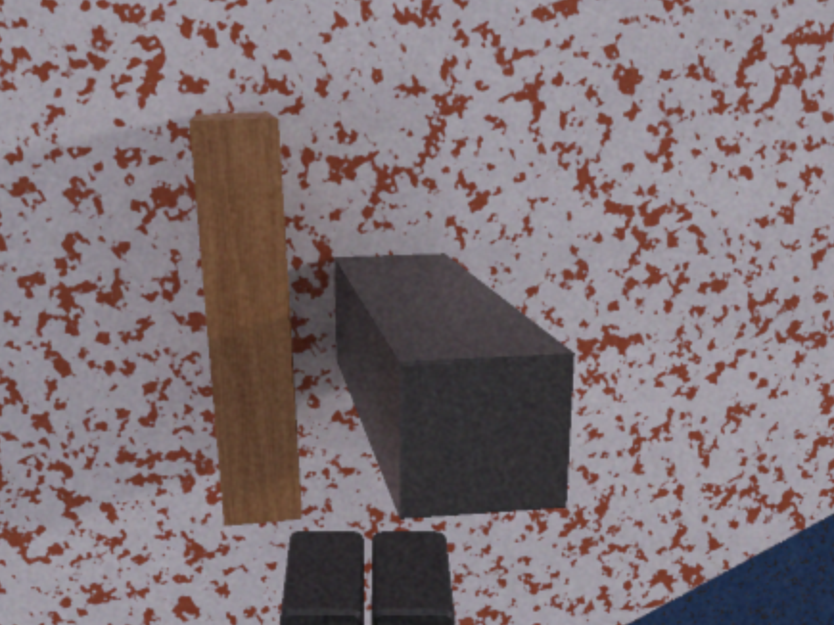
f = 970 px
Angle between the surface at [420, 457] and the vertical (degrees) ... 90
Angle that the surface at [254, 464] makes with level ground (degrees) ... 0
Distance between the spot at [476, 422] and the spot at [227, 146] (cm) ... 10
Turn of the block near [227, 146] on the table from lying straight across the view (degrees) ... 89
